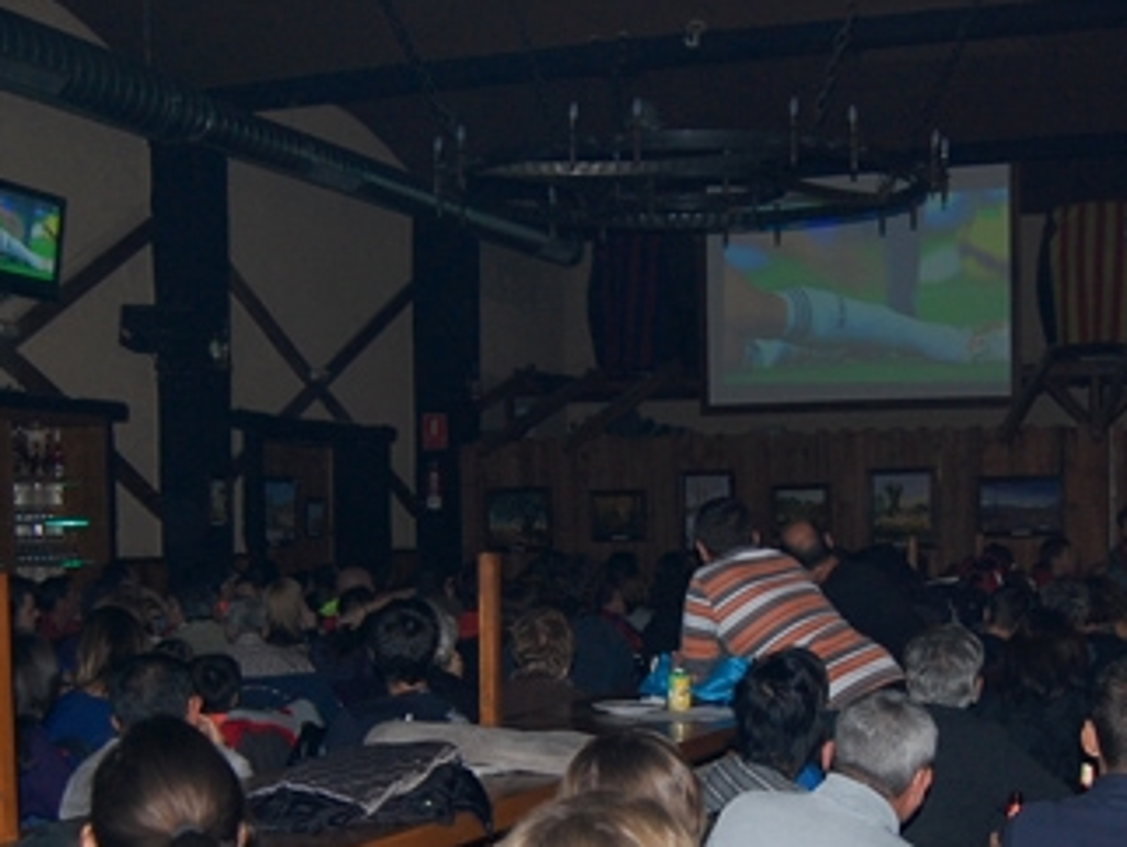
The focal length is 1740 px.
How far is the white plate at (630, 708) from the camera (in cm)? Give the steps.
Opposite edges: (594, 709), (667, 710)
True span ~ 27.0 cm
Span in the image = sqrt((667 - 594)**2 + (710 - 709)**2) = 73 px
Depth = focal length * true span / span in the image = 1740 * 27.0 / 73 = 643.6 cm
